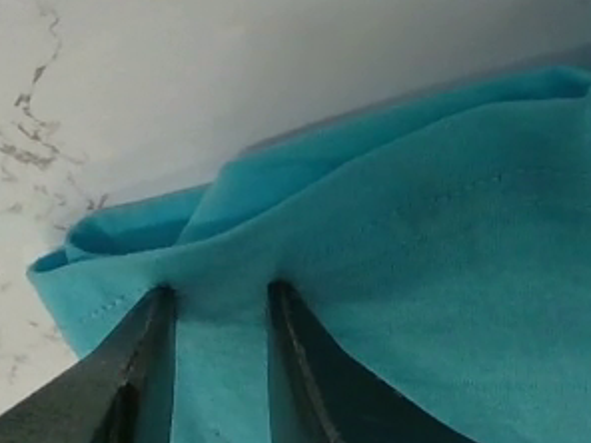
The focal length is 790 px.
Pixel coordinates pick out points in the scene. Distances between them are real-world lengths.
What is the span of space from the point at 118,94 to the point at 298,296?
49 millimetres

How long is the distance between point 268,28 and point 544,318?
70 millimetres

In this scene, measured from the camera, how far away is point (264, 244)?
14.2cm

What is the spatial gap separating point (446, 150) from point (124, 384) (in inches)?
2.55

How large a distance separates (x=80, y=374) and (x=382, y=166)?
0.061 metres

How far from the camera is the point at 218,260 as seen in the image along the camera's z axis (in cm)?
14.5

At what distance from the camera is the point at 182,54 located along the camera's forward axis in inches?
5.18

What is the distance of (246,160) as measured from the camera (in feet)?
0.452

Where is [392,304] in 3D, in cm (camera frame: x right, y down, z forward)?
(1.7, 1.5, 14.5)

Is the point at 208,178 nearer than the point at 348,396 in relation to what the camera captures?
No

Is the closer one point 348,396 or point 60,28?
point 348,396

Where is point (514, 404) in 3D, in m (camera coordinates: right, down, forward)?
(0.041, 0.034, 0.152)

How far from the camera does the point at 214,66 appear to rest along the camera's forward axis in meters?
0.132

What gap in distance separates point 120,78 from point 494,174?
65 millimetres

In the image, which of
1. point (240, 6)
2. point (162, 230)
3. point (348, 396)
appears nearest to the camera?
point (348, 396)

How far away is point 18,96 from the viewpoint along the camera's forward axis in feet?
0.458

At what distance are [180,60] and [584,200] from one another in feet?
0.230

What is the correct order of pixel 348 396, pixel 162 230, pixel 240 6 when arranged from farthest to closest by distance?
pixel 162 230
pixel 240 6
pixel 348 396

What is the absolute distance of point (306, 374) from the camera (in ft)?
0.343

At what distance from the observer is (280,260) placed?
0.144m

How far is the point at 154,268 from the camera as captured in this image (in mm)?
147

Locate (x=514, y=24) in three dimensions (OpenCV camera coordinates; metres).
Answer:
(0.033, -0.030, 0.122)
